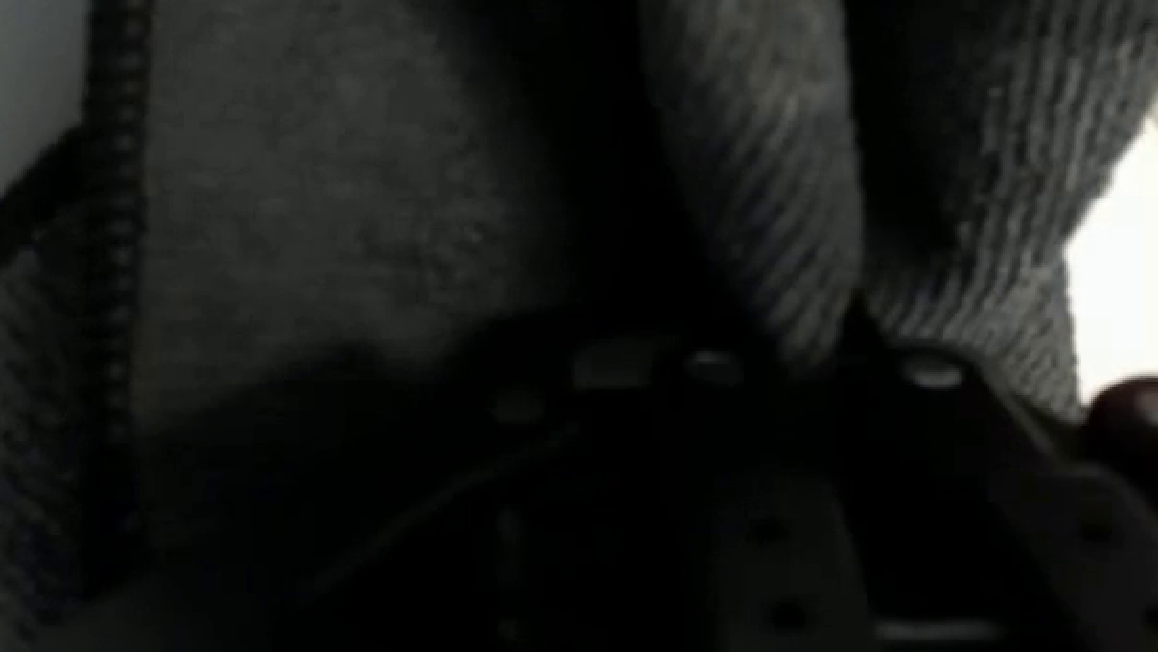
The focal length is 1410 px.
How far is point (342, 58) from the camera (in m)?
0.14
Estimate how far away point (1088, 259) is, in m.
0.22
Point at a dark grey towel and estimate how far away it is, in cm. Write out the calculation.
Pixel: (549, 98)
Opposite edges: (93, 22), (1069, 325)
Span in the image = sqrt((1069 - 93)^2 + (325 - 22)^2) = 1022 px
Physical span ≈ 10.4 cm
Distance from the camera = focal length * physical span / span in the image = 1410 * 10.4 / 1022 = 14.3 cm
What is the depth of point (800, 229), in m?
0.12
